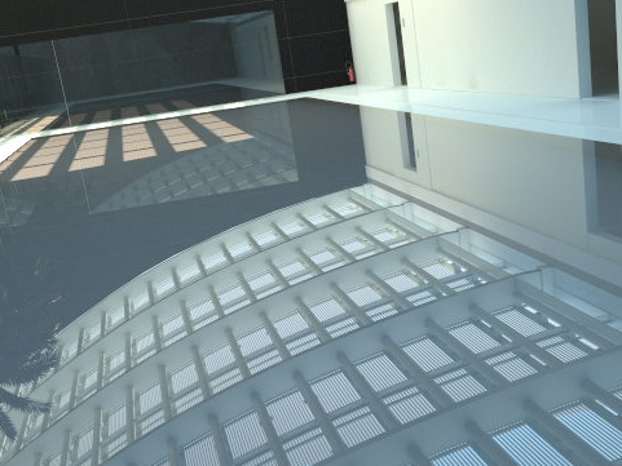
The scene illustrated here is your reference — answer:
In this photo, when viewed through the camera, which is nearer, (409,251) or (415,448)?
(415,448)

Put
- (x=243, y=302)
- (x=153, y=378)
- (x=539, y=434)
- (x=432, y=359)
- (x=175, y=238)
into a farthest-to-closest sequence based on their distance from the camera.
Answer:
(x=175, y=238) > (x=243, y=302) > (x=153, y=378) > (x=432, y=359) > (x=539, y=434)

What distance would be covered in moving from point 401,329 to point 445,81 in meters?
23.7

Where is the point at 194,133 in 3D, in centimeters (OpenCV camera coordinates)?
(-267, -220, 2752)

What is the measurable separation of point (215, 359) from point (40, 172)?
16694 mm

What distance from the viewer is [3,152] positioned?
30.6 meters

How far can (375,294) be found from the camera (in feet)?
25.0

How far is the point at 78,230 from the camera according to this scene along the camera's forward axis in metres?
13.2

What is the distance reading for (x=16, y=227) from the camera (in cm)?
1426

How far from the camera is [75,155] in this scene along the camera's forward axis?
25832mm

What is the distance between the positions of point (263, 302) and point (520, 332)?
2277 millimetres

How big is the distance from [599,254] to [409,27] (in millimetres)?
25246

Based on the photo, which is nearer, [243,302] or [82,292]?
[243,302]

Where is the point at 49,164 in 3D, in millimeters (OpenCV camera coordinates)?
(-5293, -1304, 24206)

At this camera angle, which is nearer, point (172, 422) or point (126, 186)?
point (172, 422)

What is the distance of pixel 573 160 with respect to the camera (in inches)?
512

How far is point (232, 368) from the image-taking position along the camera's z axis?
6.28m

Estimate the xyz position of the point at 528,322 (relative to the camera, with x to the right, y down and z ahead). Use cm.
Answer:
(122, 49, 635)

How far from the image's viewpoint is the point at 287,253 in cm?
970

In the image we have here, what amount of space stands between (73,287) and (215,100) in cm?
3001

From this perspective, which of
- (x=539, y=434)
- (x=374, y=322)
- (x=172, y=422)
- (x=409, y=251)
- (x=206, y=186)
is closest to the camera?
(x=539, y=434)

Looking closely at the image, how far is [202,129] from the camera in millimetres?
28567

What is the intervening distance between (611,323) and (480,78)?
2117cm
